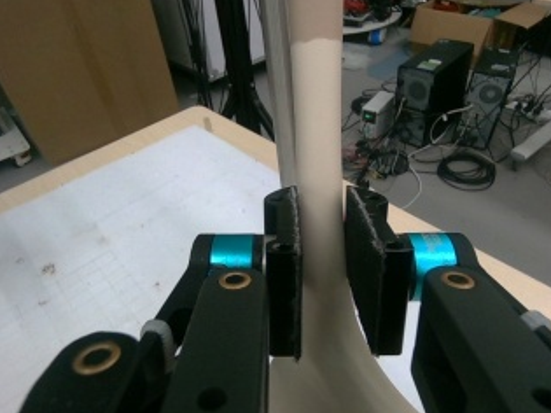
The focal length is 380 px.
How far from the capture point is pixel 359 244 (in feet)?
0.30

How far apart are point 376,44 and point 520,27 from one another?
3.108ft

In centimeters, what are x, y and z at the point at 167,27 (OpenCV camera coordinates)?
(-62.9, -104.4, 221.4)

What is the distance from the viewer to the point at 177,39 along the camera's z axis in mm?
2186

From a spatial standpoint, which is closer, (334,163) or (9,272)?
(334,163)

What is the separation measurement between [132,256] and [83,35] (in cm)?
159.8

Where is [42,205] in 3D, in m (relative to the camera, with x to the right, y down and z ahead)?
(-0.363, -0.001, 0.598)

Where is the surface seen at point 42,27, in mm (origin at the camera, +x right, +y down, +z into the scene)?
(-971, -749, 1595)

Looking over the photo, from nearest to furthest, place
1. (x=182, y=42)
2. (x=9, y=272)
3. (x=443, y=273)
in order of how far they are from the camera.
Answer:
(x=443, y=273)
(x=9, y=272)
(x=182, y=42)

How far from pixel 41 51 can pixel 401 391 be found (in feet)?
6.24

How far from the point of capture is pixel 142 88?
1959 mm

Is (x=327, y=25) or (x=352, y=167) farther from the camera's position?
(x=352, y=167)

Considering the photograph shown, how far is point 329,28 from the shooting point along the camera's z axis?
0.305ft

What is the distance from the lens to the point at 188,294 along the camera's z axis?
0.244ft

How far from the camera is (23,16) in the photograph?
60.78 inches

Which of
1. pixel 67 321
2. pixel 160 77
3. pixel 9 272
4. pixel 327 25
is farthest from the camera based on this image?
pixel 160 77

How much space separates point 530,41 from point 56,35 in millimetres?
2641

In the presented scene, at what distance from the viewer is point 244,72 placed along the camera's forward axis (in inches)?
57.03

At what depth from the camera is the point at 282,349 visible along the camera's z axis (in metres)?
0.08

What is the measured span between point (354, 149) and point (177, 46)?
124.2cm

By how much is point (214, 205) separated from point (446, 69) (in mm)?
1398

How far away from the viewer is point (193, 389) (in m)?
0.04

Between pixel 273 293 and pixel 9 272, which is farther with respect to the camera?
pixel 9 272
